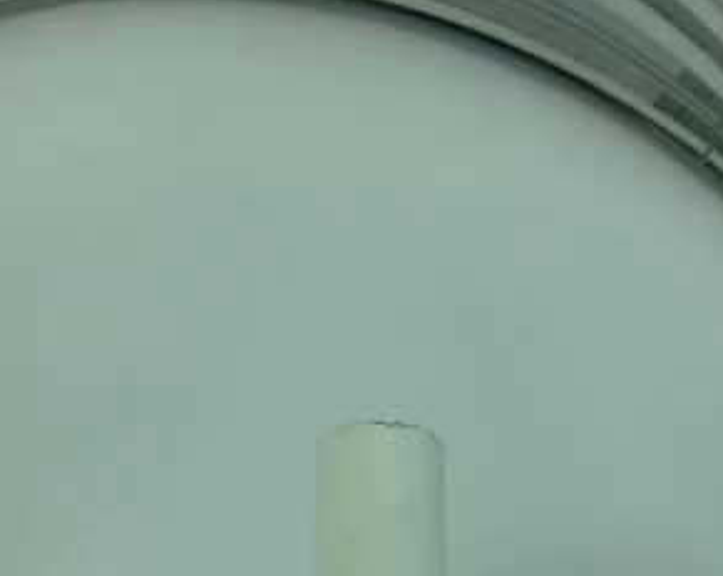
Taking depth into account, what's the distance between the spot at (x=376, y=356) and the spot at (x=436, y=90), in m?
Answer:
0.665 meters
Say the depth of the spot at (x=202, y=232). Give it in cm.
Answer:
37.5 centimeters
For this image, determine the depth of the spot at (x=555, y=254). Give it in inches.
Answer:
19.5 inches
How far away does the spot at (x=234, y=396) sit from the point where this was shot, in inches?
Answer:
10.5 inches
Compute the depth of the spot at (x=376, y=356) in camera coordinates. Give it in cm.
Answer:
31.7 centimeters
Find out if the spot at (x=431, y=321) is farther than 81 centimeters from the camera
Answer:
no
